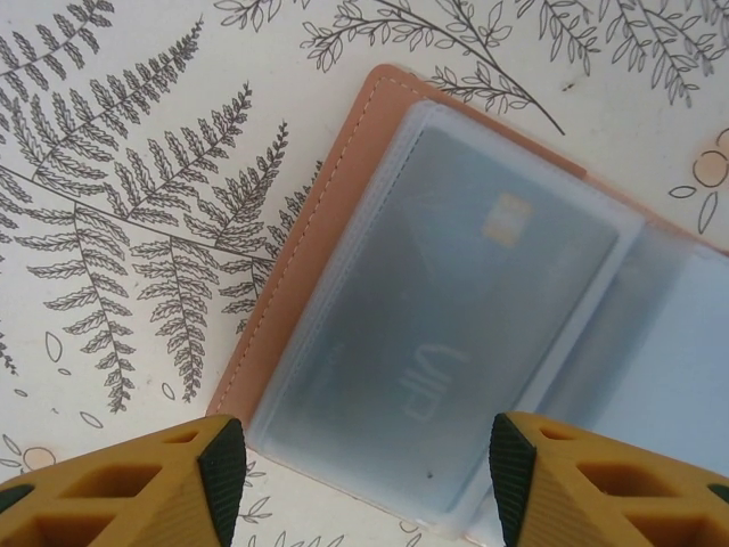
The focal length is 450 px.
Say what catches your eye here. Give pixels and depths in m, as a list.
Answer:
- card holder [305, 264]: 0.116 m
- grey-blue credit card [457, 308]: 0.110 m

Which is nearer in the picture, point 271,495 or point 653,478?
point 653,478

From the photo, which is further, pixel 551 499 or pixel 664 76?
pixel 664 76

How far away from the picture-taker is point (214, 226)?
0.377 ft

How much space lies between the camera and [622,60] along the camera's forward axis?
11.1 cm

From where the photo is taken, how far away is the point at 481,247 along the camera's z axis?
108 mm

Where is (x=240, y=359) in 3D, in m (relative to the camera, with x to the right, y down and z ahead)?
(-0.033, 0.023, 0.120)

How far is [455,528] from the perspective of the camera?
0.406ft

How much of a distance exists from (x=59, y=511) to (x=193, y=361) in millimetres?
63

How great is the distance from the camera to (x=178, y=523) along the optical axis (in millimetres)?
64

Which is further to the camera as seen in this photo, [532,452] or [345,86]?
[345,86]

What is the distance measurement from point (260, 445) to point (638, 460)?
0.296ft

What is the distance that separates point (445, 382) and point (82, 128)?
0.110 metres

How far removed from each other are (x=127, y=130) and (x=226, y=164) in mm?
26

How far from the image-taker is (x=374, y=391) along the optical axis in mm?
114

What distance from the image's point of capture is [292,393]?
116 mm

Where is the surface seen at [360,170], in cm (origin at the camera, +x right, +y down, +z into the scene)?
(-0.1, -2.6, 11.3)

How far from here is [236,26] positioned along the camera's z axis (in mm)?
107
